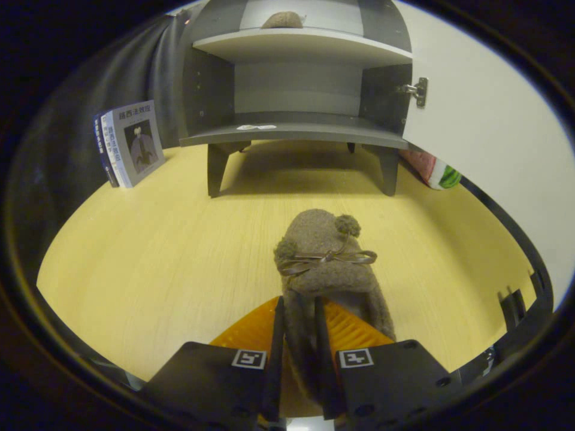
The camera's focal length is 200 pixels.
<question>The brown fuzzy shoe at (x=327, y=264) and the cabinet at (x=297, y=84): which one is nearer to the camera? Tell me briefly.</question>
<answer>I'd say the brown fuzzy shoe.</answer>
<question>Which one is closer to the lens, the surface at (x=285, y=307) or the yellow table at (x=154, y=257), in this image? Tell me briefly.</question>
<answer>It looks like the surface at (x=285, y=307) is nearer.</answer>
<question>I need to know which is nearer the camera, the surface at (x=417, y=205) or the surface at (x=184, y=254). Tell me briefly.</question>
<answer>The surface at (x=184, y=254), it seems.</answer>
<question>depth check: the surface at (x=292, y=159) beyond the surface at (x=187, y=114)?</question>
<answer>Yes</answer>
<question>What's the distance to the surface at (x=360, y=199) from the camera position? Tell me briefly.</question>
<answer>About 33.2 cm from the camera.</answer>
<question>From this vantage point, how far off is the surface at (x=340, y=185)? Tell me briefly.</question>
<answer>Its depth is about 37.2 cm.</answer>
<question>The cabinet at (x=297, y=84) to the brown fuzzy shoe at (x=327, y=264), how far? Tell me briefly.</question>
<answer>It comes to 49.6 cm.</answer>
